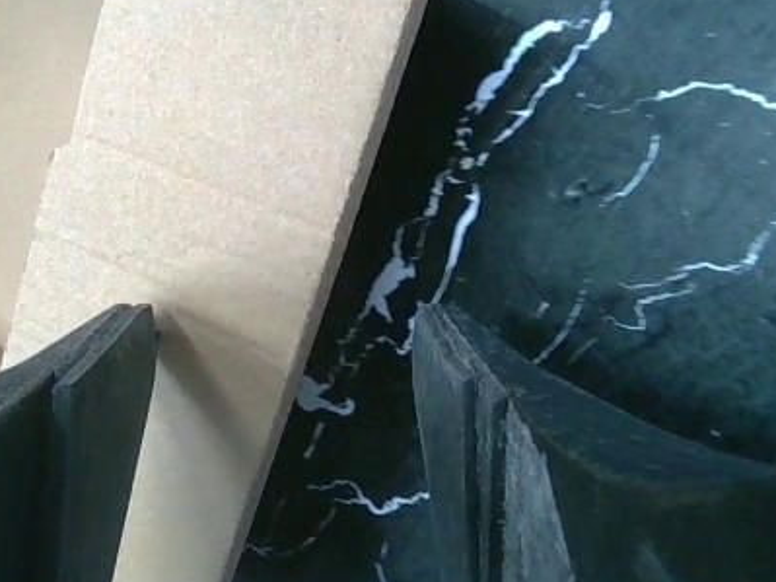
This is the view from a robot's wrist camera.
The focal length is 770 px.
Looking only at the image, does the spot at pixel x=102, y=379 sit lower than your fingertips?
yes
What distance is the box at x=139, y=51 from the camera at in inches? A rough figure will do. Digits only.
6
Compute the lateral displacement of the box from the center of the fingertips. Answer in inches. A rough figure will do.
left: 1
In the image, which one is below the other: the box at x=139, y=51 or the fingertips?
the fingertips
